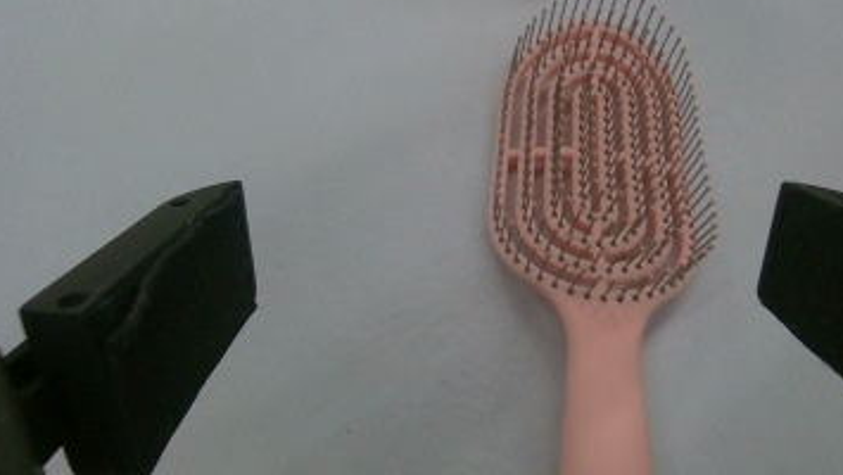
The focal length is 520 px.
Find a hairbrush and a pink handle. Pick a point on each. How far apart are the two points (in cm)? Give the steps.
Hairbrush: pixel (604, 214), depth: about 17.1 cm
Pink handle: pixel (606, 440), depth: about 13.0 cm
Gap in the image plane: about 5.6 cm
Depth gap = 17.1 - 13.0 = 4.1 cm
Straight-line distance = sqrt(gap in the image plane^2 + depth gap^2) = sqrt(5.6^2 + 4.1^2) = 6.9 cm
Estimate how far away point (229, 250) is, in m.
0.09
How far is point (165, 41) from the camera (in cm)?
24.2
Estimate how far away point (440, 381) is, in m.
0.16
